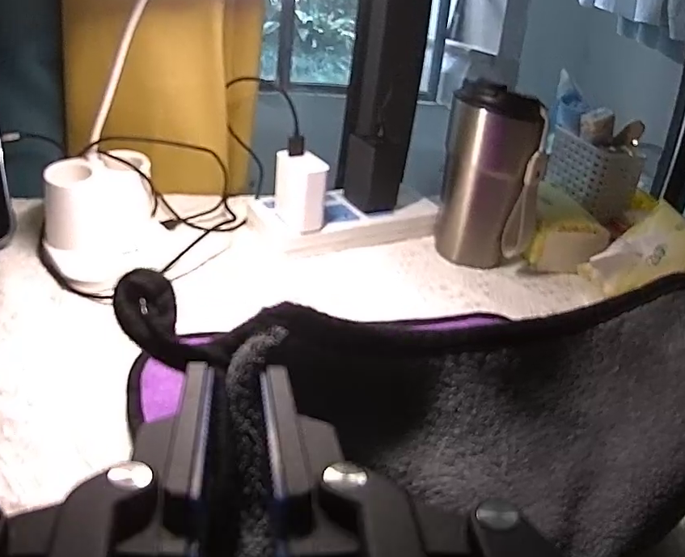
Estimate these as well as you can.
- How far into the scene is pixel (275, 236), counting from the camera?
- The camera is 420 mm from pixel (275, 236).
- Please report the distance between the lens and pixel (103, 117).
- Around 345 mm.
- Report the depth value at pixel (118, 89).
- Around 353 mm.
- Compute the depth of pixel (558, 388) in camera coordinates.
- Estimated at 155 mm.
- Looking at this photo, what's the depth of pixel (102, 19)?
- About 320 mm from the camera.
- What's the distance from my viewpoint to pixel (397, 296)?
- 410 mm, roughly.
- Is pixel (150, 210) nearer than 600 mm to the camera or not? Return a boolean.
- true
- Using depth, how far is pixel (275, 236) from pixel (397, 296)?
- It comes to 115 mm.
